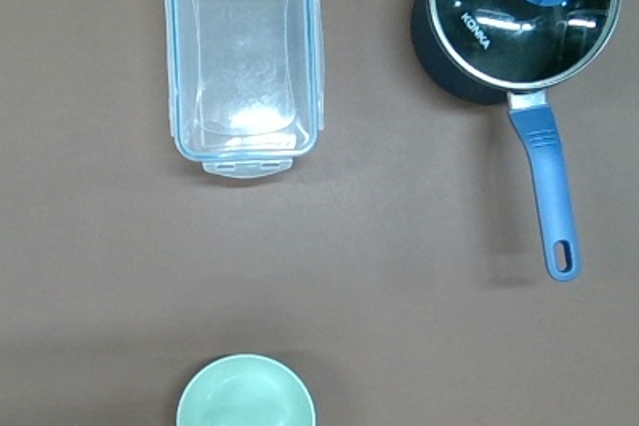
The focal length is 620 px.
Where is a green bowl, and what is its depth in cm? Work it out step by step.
Pixel: (247, 415)
Edges: (176, 422), (314, 422)
Size in pixels = 314 − 176 = 138 px
Physical size ≈ 13.6 cm
Distance from the camera = focal length × physical size ÷ size in pixels = 620 × 13.6 ÷ 138 = 61.1 cm
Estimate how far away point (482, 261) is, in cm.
63.4
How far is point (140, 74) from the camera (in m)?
0.624
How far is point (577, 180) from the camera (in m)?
0.630
